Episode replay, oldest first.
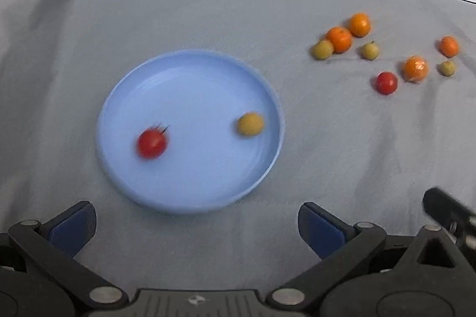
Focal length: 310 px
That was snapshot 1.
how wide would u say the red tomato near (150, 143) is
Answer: Approximately 3.3 centimetres.
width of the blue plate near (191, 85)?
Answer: Approximately 19.6 centimetres.
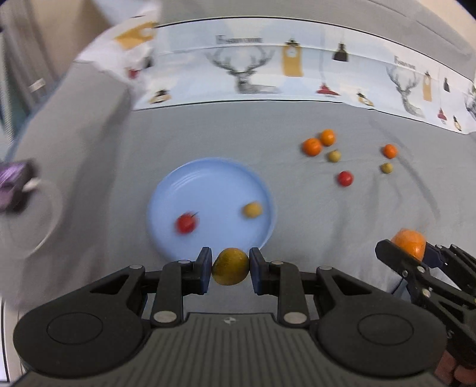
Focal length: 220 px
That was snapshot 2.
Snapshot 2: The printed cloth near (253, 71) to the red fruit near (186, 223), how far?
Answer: Approximately 49.1 centimetres.
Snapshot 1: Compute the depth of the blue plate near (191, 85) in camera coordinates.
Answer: Approximately 36.6 centimetres.
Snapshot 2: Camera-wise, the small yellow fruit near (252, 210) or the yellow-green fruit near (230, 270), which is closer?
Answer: The yellow-green fruit.
